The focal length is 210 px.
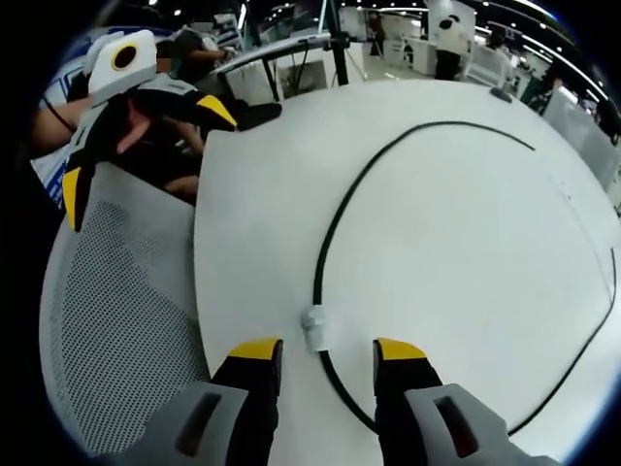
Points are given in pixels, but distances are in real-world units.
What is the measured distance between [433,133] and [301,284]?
296 millimetres

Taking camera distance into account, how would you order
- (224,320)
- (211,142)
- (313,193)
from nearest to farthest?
(224,320) → (313,193) → (211,142)

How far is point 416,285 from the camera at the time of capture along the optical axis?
15.0cm

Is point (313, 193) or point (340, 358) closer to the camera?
point (340, 358)

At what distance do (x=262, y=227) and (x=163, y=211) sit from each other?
5.68 inches

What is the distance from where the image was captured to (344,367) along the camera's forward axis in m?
0.128

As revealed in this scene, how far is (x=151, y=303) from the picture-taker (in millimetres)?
150

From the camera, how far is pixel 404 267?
16.0cm

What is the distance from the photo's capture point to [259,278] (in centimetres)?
17.6

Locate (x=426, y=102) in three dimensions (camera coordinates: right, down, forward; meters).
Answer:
(0.229, -0.296, 0.322)

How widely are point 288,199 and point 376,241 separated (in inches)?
4.13

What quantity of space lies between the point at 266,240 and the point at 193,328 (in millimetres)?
124

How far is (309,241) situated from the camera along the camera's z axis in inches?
7.39

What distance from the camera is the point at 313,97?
0.377m

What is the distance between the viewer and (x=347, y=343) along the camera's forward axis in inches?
5.40

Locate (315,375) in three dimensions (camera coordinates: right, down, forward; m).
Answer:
(-0.003, 0.098, 0.127)

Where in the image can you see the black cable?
(335,223)

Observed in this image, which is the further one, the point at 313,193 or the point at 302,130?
the point at 302,130
